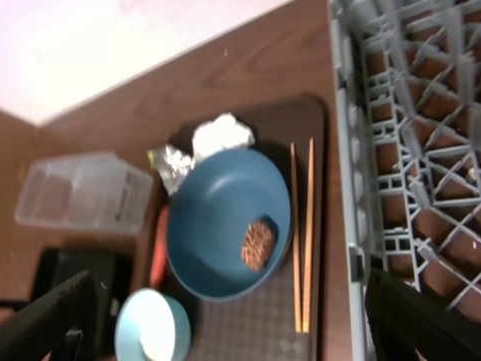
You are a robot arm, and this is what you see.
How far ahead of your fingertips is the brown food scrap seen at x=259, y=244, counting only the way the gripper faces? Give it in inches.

About 10.7 in.

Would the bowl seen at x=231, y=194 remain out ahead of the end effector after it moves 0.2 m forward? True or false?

True.

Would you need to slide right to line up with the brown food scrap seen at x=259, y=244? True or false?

True.

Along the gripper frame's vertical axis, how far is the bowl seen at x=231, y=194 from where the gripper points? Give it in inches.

Down: 6.0 in.

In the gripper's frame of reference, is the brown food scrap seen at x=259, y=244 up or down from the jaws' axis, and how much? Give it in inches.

Down: 7.0 in.

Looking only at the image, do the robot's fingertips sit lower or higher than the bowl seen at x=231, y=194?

Lower.

